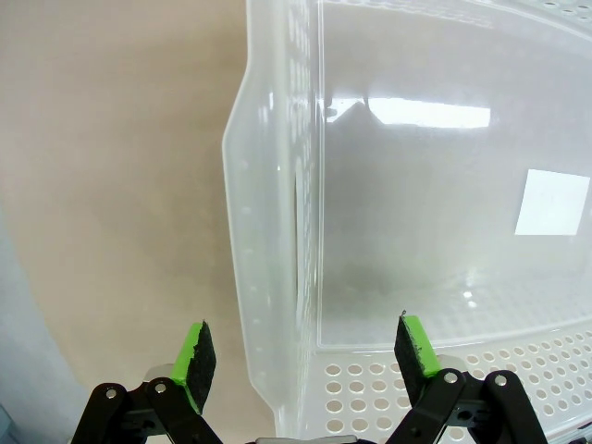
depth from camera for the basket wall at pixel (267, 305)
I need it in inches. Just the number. 3.4
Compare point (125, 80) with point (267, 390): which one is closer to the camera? point (267, 390)
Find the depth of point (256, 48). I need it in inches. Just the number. 2.4
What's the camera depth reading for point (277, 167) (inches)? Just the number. 2.9
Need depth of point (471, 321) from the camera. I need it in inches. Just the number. 6.9
